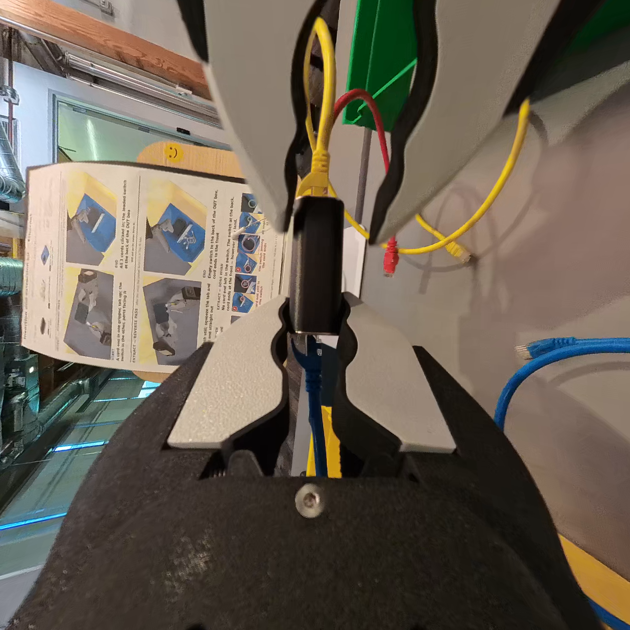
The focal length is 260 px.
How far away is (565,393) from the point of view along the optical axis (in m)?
0.205

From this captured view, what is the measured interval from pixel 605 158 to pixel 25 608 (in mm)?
338

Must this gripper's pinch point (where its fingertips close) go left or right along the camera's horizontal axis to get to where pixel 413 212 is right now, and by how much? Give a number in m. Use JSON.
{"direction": "right", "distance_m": 0.037}

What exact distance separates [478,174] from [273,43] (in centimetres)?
29.4

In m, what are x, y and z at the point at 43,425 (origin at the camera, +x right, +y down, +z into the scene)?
(-3.779, 1.532, 3.678)

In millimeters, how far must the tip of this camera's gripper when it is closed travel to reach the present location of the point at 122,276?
357

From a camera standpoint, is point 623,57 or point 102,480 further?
point 623,57

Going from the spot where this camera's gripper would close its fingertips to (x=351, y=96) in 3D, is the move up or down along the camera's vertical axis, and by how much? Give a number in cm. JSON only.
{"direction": "up", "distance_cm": 14.0}

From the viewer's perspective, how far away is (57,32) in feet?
6.307

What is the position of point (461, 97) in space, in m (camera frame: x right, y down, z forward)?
(0.037, -0.055, 0.068)

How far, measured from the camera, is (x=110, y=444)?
62mm

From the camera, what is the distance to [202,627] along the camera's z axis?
3.6 centimetres

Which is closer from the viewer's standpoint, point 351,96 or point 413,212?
point 413,212

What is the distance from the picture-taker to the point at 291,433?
255.4 centimetres

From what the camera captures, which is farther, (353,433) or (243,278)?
(243,278)

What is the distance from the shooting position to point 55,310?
0.392m

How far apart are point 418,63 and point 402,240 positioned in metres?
0.313

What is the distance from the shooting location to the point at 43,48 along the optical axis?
2.769 m

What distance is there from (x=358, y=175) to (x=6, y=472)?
534.0cm

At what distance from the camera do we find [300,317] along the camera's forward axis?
4.15 inches

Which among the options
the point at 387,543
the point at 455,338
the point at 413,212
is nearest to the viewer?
the point at 387,543

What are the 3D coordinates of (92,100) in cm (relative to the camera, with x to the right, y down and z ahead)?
(-253.3, -244.4, 300.7)

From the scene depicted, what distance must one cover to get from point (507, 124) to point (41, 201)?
0.616 m

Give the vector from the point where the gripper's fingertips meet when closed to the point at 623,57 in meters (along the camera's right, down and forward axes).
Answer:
(0.220, -0.174, 0.043)

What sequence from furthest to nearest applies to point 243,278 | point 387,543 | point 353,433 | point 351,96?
point 243,278 → point 351,96 → point 353,433 → point 387,543

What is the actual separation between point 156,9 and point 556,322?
5.878 m

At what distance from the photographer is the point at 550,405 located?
21.3 cm
